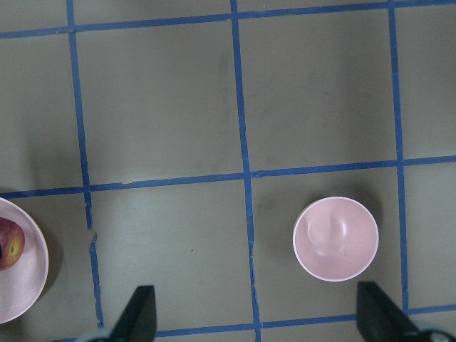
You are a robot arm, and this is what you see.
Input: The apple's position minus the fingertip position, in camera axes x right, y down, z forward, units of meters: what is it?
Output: (-0.312, 0.029, 0.294)
